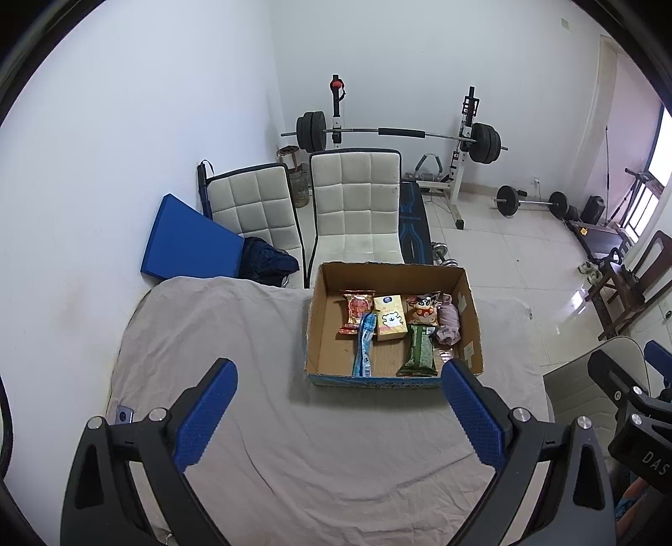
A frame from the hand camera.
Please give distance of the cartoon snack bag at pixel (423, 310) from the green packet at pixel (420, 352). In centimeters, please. Just about 9.4 centimeters.
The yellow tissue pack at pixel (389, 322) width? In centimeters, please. Maybe 6.1 centimeters.
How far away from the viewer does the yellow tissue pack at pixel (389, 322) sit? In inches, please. 21.2 inches or so.
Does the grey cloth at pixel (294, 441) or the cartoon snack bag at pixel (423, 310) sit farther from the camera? The cartoon snack bag is the more distant one.
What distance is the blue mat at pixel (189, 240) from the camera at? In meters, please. Depth: 0.810 meters.
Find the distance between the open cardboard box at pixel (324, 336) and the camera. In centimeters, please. Roughly 57.5 centimeters.
